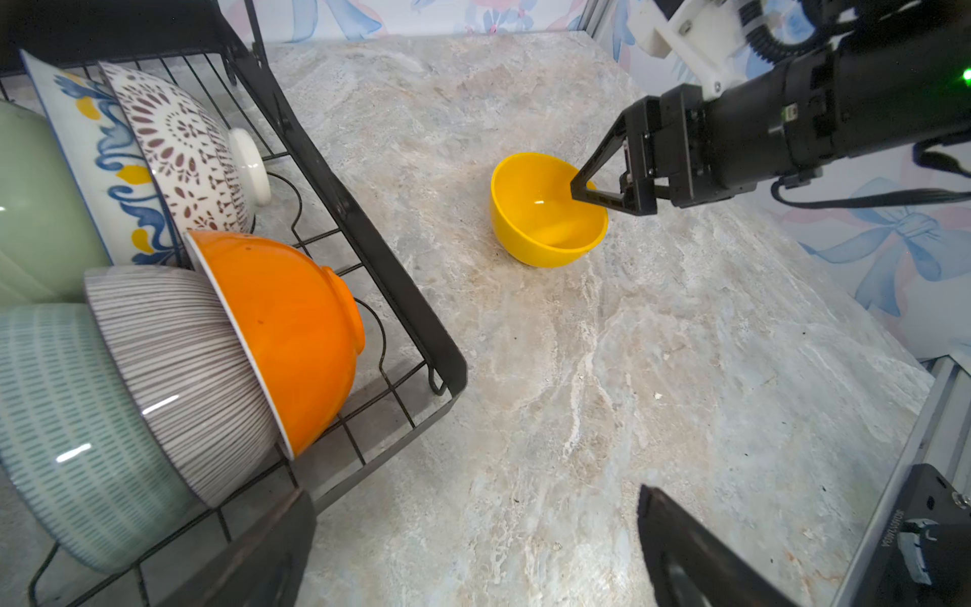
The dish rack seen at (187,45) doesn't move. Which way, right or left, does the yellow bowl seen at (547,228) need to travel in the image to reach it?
Left.
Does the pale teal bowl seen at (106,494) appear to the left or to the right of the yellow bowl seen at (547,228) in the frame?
Left.
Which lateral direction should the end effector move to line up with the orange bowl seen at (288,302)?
Left.
